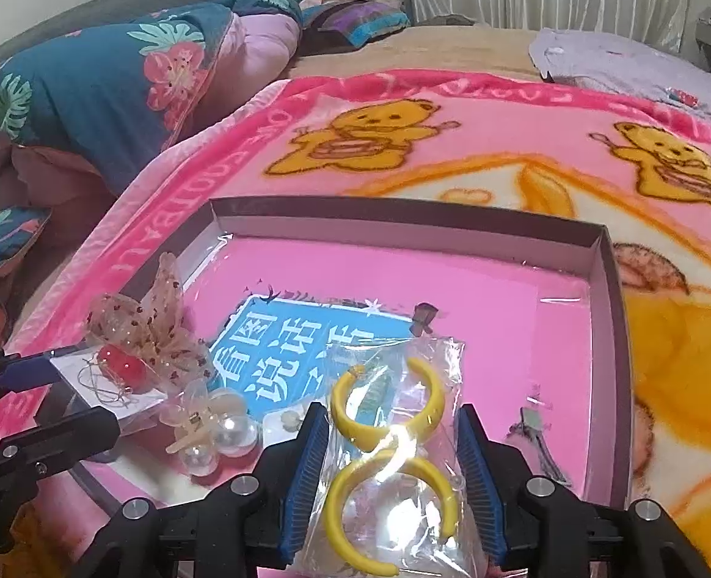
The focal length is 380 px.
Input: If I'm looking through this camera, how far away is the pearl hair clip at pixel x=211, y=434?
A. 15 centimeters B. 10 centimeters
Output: A. 15 centimeters
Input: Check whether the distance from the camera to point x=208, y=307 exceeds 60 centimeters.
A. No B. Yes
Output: A. No
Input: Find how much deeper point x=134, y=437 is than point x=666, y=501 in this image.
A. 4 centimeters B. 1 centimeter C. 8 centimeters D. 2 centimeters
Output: C. 8 centimeters
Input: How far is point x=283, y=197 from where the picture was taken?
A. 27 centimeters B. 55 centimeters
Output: A. 27 centimeters
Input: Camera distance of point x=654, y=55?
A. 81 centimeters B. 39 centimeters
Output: A. 81 centimeters
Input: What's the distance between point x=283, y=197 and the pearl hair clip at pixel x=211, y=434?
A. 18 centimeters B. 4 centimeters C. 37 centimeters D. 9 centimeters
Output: A. 18 centimeters
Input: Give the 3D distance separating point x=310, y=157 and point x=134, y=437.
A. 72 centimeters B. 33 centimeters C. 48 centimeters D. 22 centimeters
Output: B. 33 centimeters
